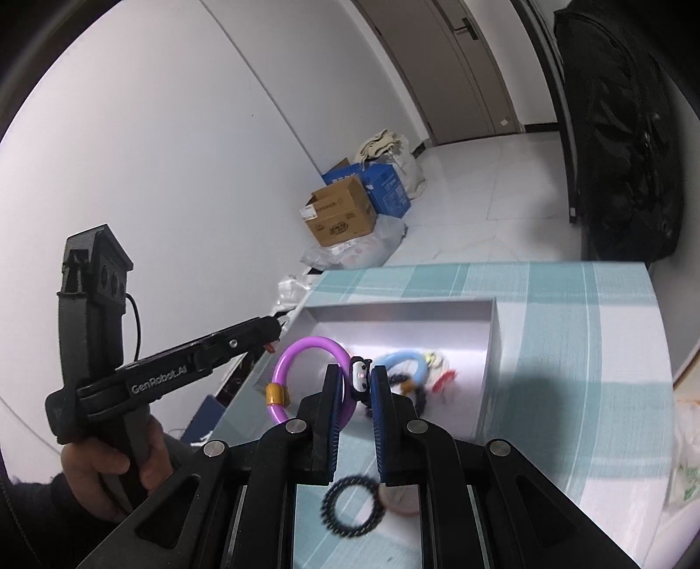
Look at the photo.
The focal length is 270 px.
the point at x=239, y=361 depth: 1.03 m.
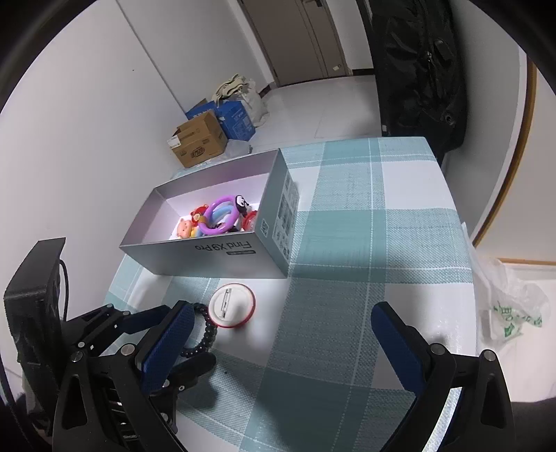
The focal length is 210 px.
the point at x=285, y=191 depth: 0.19 m.
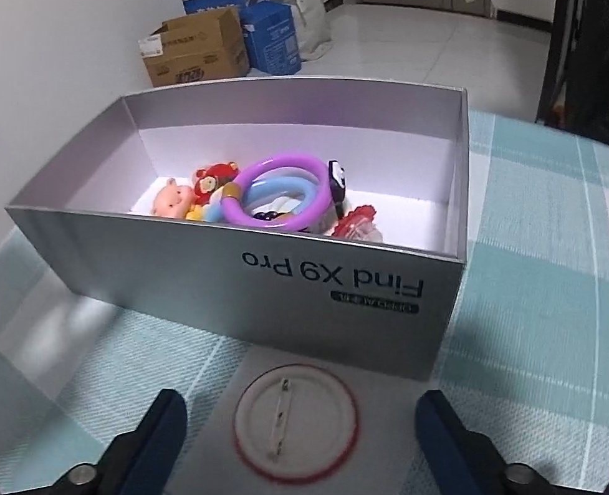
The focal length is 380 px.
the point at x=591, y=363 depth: 0.11 m.
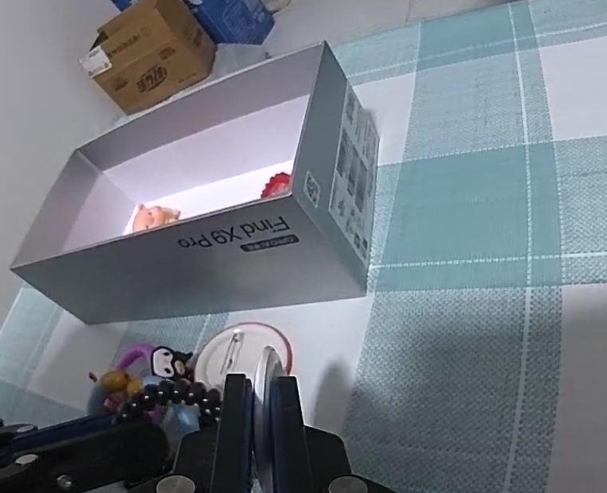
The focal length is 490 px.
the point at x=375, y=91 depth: 0.28 m.
